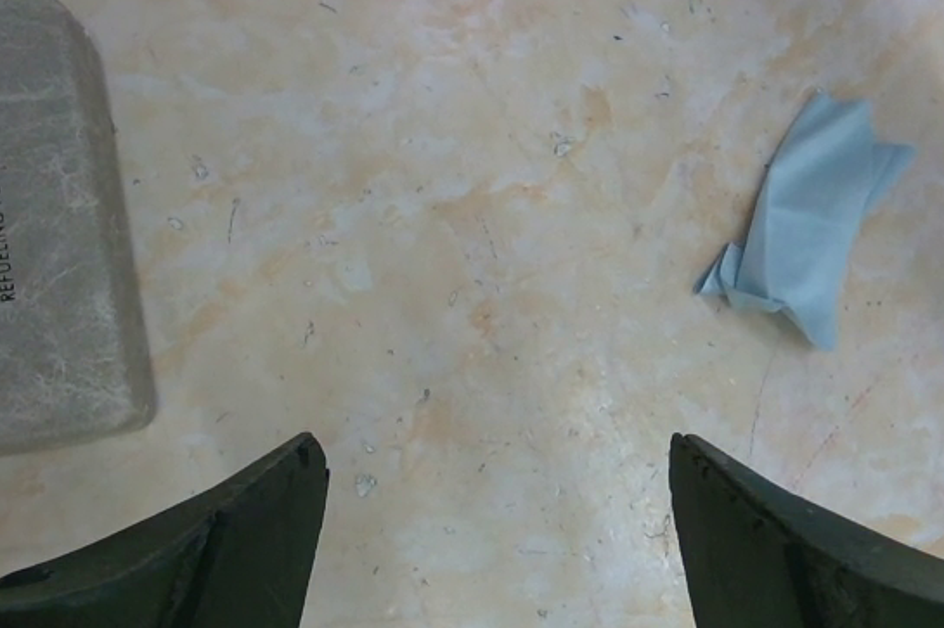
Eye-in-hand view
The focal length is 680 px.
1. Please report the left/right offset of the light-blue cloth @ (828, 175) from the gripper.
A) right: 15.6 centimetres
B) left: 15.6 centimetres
A
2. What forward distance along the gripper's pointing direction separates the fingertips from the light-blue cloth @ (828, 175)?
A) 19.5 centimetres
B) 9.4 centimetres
A
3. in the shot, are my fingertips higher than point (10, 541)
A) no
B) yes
B
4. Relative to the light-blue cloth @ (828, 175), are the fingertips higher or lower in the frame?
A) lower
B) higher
A
